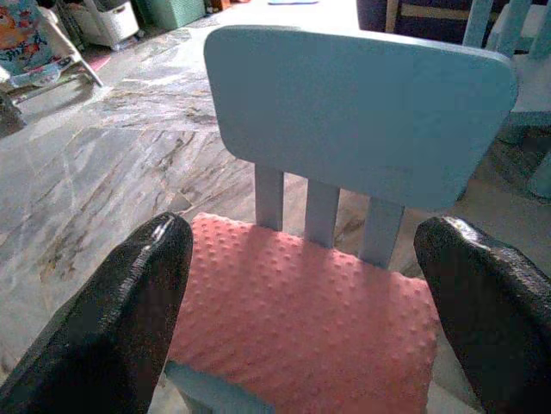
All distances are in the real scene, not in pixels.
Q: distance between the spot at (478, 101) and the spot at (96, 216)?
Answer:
1203 millimeters
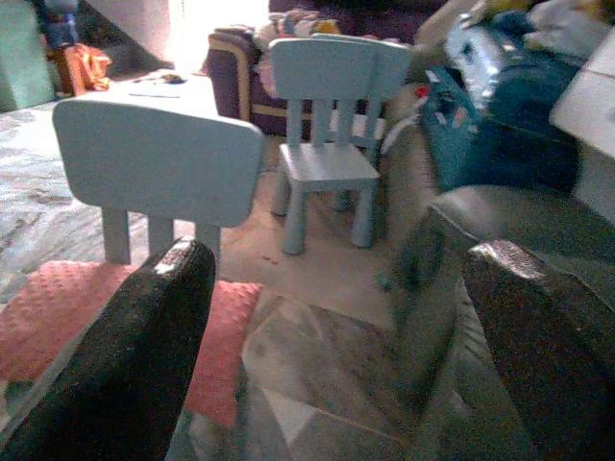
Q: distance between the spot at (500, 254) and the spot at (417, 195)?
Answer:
881 millimeters
